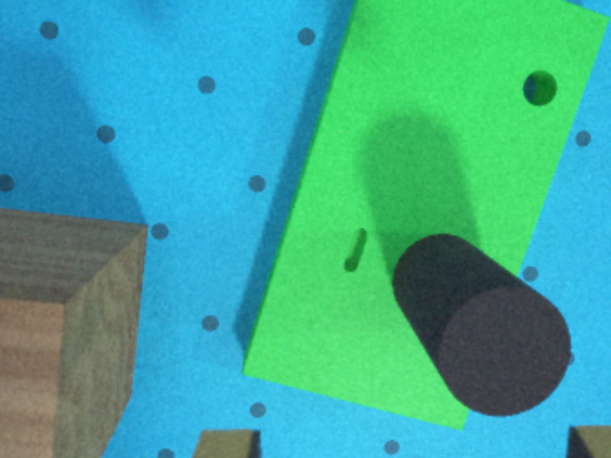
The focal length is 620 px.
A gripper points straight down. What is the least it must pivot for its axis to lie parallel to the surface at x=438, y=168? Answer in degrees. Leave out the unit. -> 90
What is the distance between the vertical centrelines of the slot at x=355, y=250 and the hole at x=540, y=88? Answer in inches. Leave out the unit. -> 3
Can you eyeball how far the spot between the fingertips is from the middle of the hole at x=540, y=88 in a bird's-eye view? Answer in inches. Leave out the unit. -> 4
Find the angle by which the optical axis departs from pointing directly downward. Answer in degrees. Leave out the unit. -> 12
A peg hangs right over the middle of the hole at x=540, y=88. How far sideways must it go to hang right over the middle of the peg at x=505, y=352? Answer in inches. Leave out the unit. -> 3
